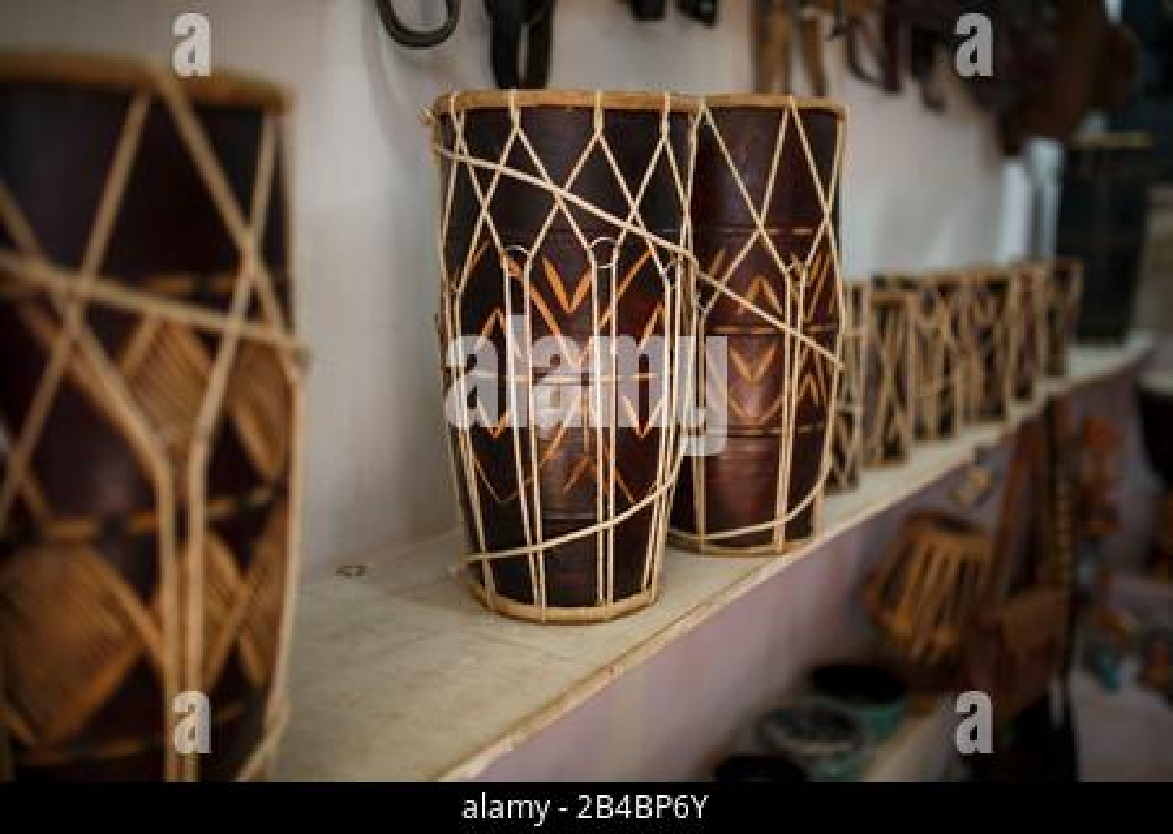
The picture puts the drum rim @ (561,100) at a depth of 96 centimetres.
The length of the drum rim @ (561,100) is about 18 centimetres.
